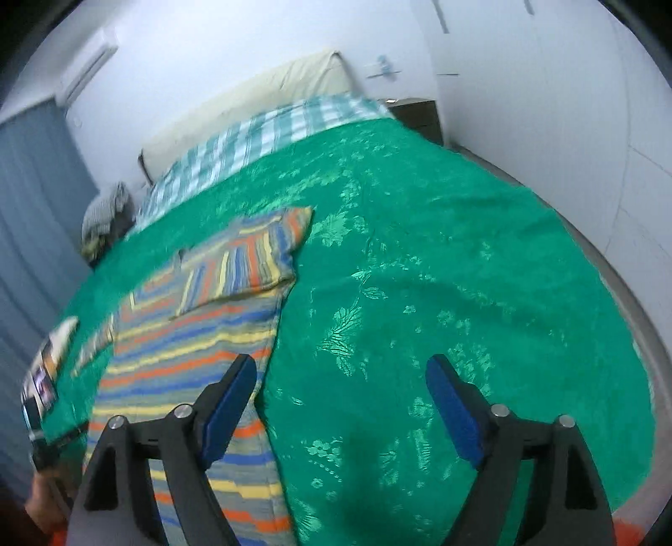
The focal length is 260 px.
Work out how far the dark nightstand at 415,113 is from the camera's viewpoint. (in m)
1.218 meters

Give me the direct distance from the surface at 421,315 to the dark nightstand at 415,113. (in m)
1.511 meters

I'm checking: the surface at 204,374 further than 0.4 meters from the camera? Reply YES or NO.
NO

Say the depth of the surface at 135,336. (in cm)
34.4 centimeters

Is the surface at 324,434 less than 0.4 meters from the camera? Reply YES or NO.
YES

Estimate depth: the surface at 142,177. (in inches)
64.6 inches

